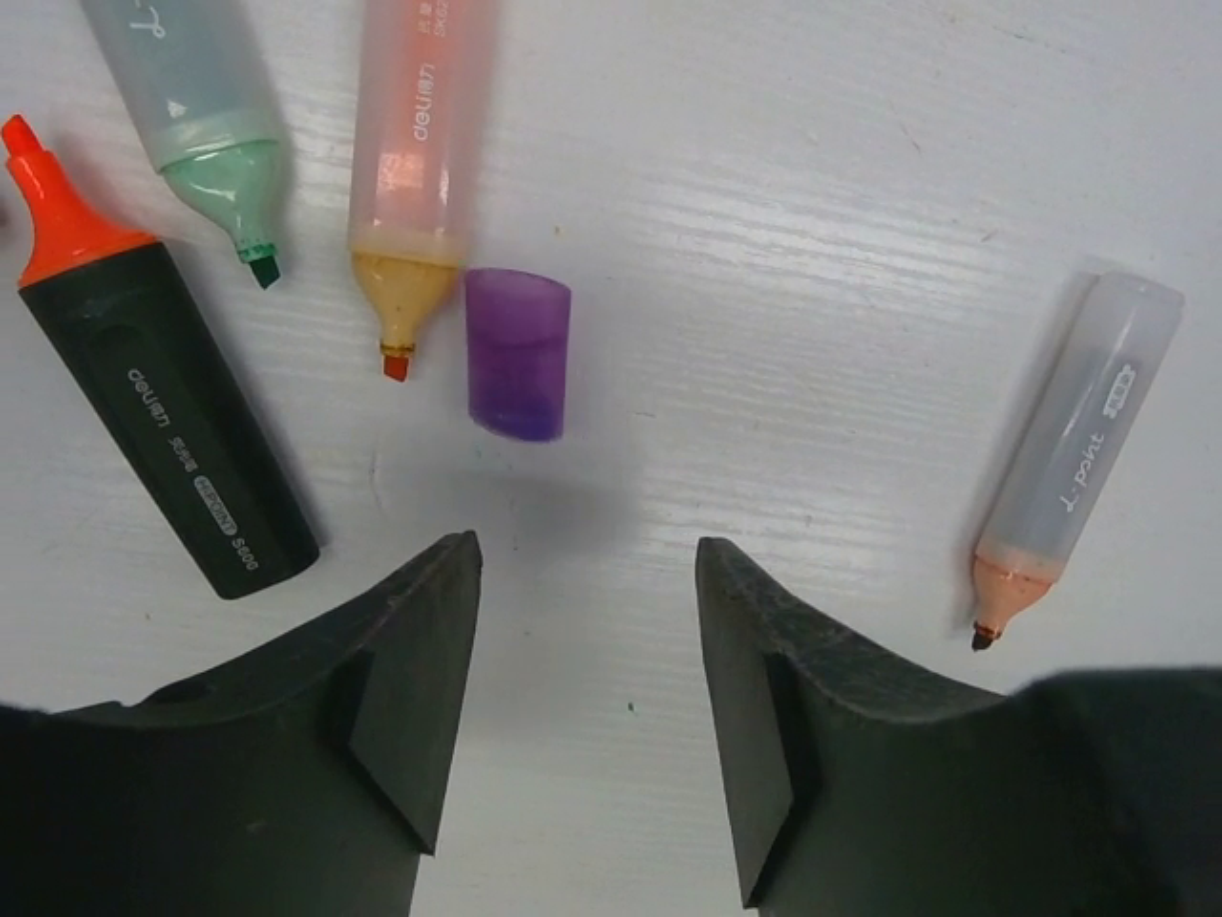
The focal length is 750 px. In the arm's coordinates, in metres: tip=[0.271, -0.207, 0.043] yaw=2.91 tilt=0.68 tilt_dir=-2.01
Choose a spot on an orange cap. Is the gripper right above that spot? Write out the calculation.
Orange cap: pixel (73, 237)
Where the gripper would land: (569, 507)
Offset right in the picture ≈ -0.094 m
Offset up in the picture ≈ 0.061 m
Picture right, in the arm's axes = (cos(yaw), sin(yaw)) = (cos(2.91), sin(2.91)) = (-0.973, 0.230)
Picture up, in the arm's axes = (-sin(yaw), cos(yaw)) = (-0.230, -0.973)
Move = offset right * picture right + offset up * picture up = -0.094 * (-0.973, 0.230) + 0.061 * (-0.230, -0.973) = (0.077, -0.081) m
Goal = tip + move = (0.271, -0.207) + (0.077, -0.081) = (0.348, -0.288) m
Distance to move = sqrt(0.077^2 + (-0.081)^2) = 0.112 m
Lined up (within 0.02 m)? 0.112 >= 0.02, so no
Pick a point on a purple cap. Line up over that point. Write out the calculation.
Purple cap: pixel (520, 310)
Where the gripper would land: (569, 507)
Offset right in the picture ≈ -0.011 m
Offset up in the picture ≈ 0.047 m
Picture right, in the arm's axes = (cos(yaw), sin(yaw)) = (cos(2.91), sin(2.91)) = (-0.973, 0.230)
Picture up, in the arm's axes = (-sin(yaw), cos(yaw)) = (-0.230, -0.973)
Move = offset right * picture right + offset up * picture up = -0.011 * (-0.973, 0.230) + 0.047 * (-0.230, -0.973) = (0.000, -0.048) m
Goal = tip + move = (0.271, -0.207) + (0.000, -0.048) = (0.271, -0.255) m
Distance to move = sqrt(0.000^2 + (-0.048)^2) = 0.048 m
Lined up to begin with (within 0.02 m)? 0.048 >= 0.02, so no
